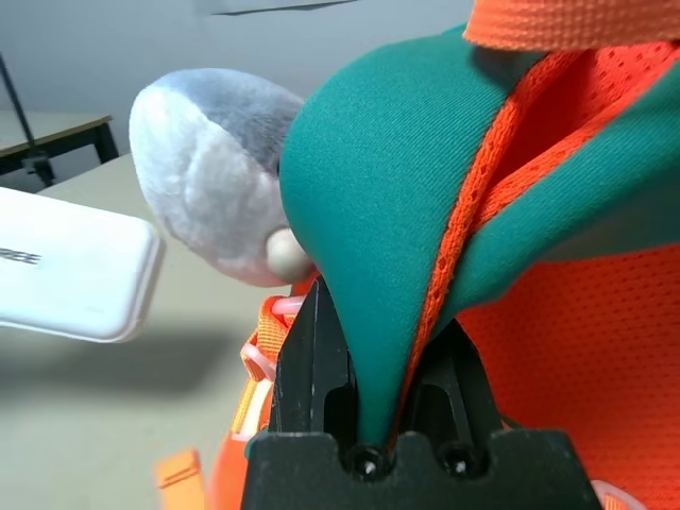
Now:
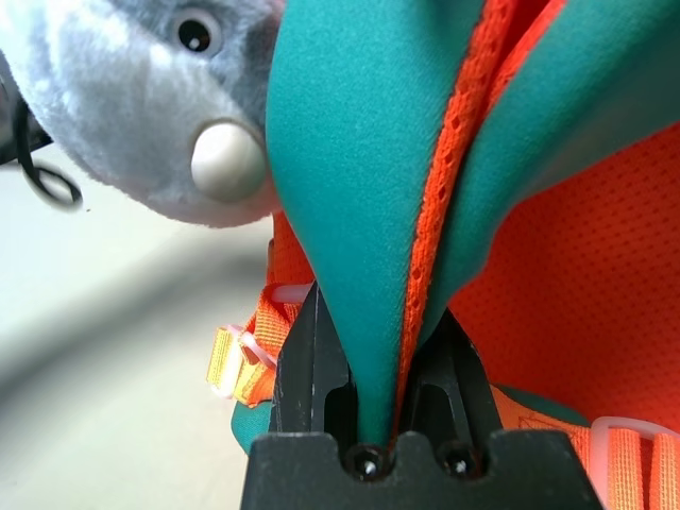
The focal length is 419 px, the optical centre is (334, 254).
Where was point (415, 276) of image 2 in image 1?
moved
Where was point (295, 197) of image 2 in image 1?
moved
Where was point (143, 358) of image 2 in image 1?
out of view
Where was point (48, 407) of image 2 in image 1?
out of view
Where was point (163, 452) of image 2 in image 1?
out of view
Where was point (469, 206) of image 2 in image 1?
moved
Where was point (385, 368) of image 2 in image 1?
moved
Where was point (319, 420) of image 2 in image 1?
on the gripper
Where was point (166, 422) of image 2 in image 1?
out of view
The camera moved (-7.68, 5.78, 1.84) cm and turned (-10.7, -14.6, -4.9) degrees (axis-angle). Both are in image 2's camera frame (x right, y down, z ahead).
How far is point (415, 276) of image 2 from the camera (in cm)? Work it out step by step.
Same point in image 1: it moved, so can't triangulate
Depth by eye ~ 7.3 cm
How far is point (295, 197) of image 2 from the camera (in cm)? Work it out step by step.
Same point in image 1: it moved, so can't triangulate
Depth by eye ~ 8.1 cm
